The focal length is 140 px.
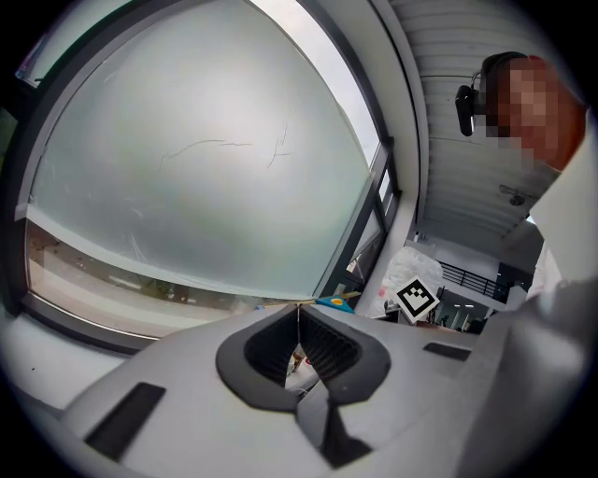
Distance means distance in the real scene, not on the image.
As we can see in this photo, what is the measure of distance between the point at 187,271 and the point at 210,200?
28.3cm

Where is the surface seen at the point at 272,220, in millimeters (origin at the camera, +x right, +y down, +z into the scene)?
(-111, -76, 644)

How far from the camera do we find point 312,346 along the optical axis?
88 millimetres

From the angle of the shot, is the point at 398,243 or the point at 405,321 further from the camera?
the point at 398,243

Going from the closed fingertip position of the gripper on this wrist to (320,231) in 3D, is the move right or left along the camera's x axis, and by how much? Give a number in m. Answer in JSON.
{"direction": "right", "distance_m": 0.143}

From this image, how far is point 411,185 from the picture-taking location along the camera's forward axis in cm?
160.0

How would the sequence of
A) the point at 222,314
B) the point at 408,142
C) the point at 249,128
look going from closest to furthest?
the point at 249,128
the point at 222,314
the point at 408,142

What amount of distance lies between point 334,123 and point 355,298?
1.796 m

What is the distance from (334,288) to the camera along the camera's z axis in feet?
3.497

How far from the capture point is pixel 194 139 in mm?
347

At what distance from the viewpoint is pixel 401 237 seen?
163.0 cm

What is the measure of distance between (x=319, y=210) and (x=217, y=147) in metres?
0.614

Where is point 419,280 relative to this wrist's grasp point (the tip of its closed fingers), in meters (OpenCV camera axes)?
(0.218, 0.027, 0.096)

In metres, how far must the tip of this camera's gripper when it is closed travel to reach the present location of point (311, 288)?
0.991

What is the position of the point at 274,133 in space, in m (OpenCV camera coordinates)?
(-0.094, -0.444, 0.517)

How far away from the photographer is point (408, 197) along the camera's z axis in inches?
68.60

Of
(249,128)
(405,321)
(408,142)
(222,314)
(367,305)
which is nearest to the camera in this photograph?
(405,321)

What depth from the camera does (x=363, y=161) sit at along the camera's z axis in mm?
1045

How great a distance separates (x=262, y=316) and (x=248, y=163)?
0.555 metres

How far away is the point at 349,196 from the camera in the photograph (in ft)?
3.371

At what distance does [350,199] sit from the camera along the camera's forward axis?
1.044 m

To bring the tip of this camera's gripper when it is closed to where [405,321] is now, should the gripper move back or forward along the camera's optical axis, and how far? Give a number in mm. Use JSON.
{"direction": "forward", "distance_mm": 67}

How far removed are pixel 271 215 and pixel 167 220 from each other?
409mm

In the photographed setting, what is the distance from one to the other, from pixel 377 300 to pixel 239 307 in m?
0.899

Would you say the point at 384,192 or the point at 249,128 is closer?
the point at 249,128

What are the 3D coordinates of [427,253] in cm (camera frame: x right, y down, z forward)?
(161.6, 20.3, 136.7)

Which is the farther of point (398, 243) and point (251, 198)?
point (398, 243)
